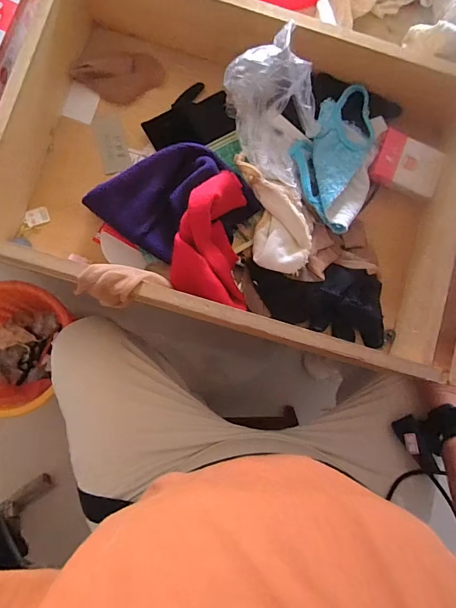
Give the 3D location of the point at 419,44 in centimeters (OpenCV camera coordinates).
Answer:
(27.3, -37.0, 53.3)

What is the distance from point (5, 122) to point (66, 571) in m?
0.416

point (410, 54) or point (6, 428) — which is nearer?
point (410, 54)

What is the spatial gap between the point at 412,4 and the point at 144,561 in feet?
2.531

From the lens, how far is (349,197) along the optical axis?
466mm

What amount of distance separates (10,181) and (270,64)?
313 millimetres

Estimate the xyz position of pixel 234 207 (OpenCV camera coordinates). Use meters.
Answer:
(0.008, -0.110, 0.426)

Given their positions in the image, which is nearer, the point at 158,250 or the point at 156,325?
the point at 158,250

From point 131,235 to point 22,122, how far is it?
17.3 centimetres

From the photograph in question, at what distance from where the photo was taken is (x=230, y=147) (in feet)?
1.528

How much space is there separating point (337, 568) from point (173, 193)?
36.9 centimetres

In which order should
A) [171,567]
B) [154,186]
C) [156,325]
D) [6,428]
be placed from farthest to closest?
[156,325], [6,428], [154,186], [171,567]

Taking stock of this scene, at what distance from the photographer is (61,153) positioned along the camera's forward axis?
1.589 ft

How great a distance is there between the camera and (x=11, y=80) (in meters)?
0.397

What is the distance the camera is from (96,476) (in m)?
0.461

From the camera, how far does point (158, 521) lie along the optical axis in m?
0.279

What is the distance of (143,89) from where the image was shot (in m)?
0.500

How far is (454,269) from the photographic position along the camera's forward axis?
0.429 metres

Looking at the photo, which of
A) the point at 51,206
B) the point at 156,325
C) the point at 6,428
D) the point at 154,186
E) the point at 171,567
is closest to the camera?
the point at 171,567

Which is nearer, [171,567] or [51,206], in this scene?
[171,567]

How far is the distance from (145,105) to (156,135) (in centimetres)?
5.5

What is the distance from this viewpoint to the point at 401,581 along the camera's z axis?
225 mm

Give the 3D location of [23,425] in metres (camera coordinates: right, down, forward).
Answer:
(-0.575, 0.342, 1.053)
